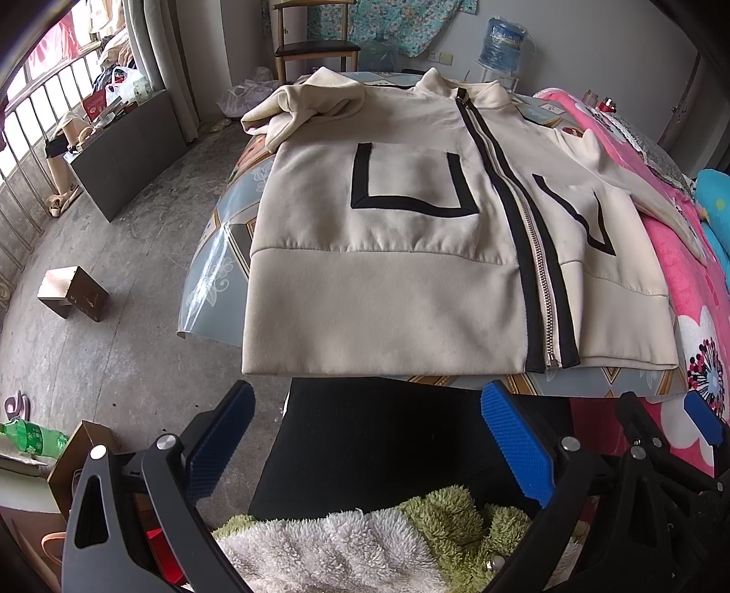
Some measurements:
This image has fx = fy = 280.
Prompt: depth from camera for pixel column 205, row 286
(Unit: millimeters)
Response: 235

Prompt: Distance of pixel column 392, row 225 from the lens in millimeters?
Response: 249

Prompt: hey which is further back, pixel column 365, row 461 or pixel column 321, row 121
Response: pixel column 321, row 121

